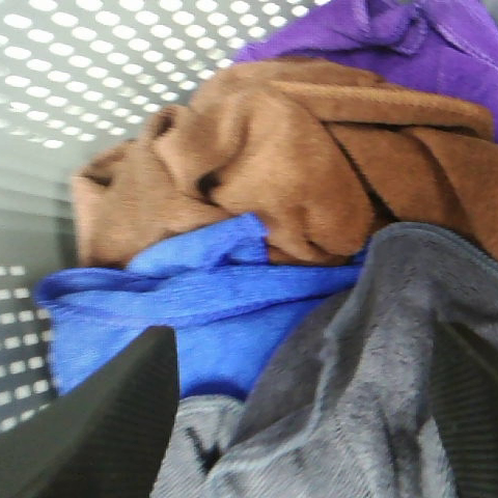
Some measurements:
The gripper backs away from the purple cloth near column 439, row 53 by moving to the left.
camera-frame move from the purple cloth near column 439, row 53 to the brown cloth near column 314, row 167: 5.6 centimeters left, 5.5 centimeters down and 4.2 centimeters back
from the camera's view, the brown cloth near column 314, row 167 is, relative to the towel near column 418, row 301, on the left.
The gripper backs away from the blue cloth near column 181, row 301 by moving to the right.
